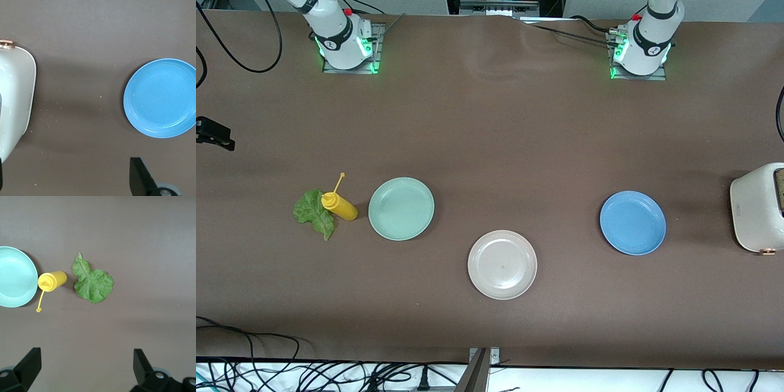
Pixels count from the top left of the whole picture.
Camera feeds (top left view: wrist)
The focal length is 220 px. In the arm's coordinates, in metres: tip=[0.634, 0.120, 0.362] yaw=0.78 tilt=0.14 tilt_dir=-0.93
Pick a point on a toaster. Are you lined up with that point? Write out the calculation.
Toaster: at (6, 86)
Spot straight below the gripper: (79, 70)
Offset right in the image ≈ -0.119 m
Offset up in the image ≈ 0.005 m (measured parallel to the ground, though from here the point appears below the landing spot)
Image right, in the arm's axes = (cos(yaw), sin(yaw)) = (cos(0.78), sin(0.78)) = (0.711, 0.703)
Image up, in the arm's axes = (-sin(yaw), cos(yaw)) = (-0.703, 0.711)
Move = offset right · image right + offset up · image up = -0.119 · (0.711, 0.703) + 0.005 · (-0.703, 0.711) = (-0.088, -0.080) m
New position = tip + move = (0.634, 0.120) + (-0.088, -0.080) = (0.546, 0.040) m
Distance to move = √((-0.088)² + (-0.080)²) = 0.119 m
Lined up (within 0.02 m)? 0.119 ≥ 0.02, so no
